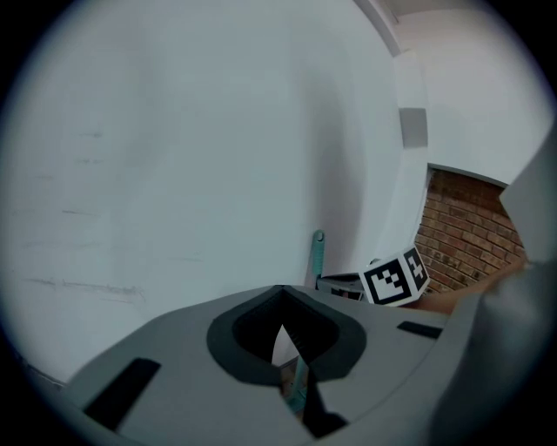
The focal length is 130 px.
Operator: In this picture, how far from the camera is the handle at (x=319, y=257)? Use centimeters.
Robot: ~29.6 cm.
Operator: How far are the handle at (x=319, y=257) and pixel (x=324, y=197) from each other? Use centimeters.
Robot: ~13.9 cm.
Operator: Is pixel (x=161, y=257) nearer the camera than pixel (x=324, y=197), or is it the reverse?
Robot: Pixel (x=161, y=257).
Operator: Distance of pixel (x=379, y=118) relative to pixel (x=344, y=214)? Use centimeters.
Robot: ~37.2 cm.
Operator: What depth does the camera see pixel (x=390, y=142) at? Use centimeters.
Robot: ~39.4 cm.
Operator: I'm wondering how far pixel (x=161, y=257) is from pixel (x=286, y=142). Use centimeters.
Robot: ~24.0 cm.
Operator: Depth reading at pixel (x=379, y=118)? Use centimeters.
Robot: ~31.0 cm.
